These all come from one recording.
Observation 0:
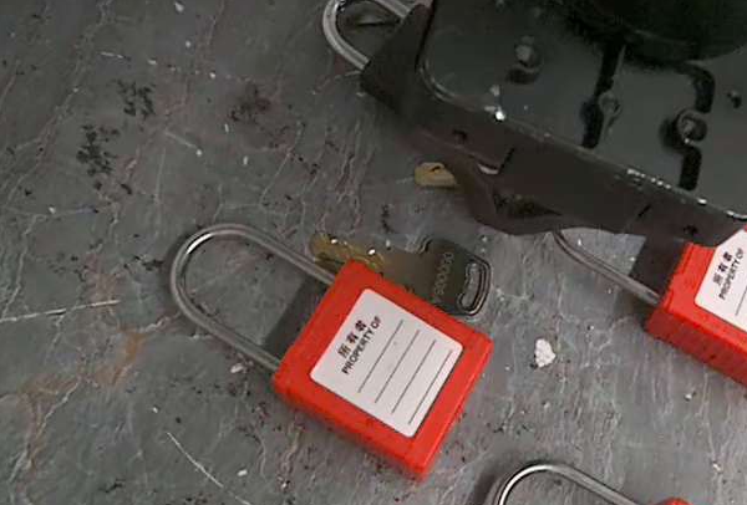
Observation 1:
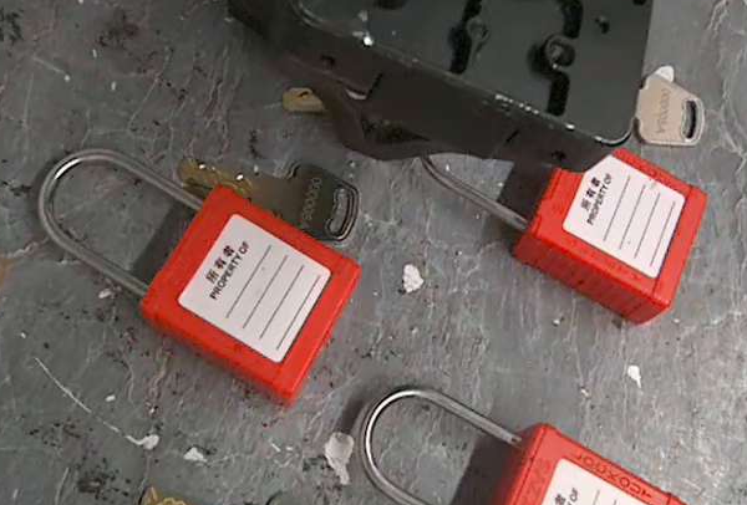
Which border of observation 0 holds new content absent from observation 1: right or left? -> left
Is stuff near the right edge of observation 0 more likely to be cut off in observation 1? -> no
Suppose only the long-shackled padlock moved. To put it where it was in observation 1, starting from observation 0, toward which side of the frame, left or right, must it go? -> left
